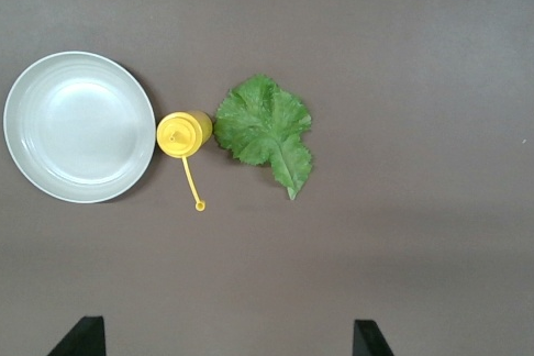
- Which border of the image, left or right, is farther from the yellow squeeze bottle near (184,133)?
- right
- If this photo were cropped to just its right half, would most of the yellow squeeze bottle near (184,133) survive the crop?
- no
